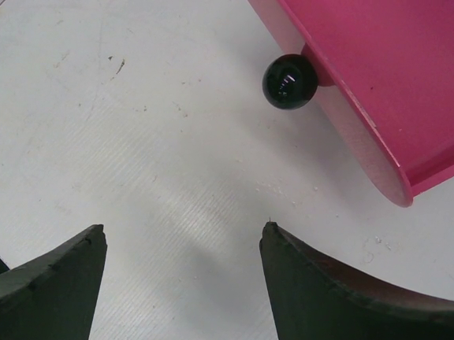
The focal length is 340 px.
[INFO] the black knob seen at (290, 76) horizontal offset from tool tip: Right: 6 centimeters
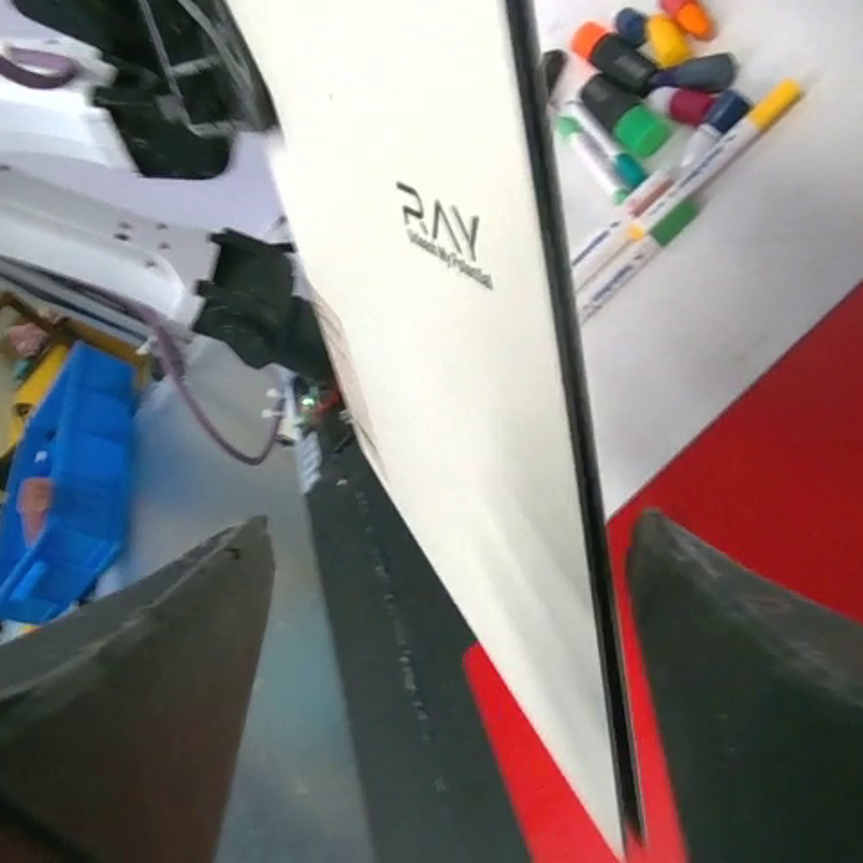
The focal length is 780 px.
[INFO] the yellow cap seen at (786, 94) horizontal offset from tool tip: Right: 19 centimeters
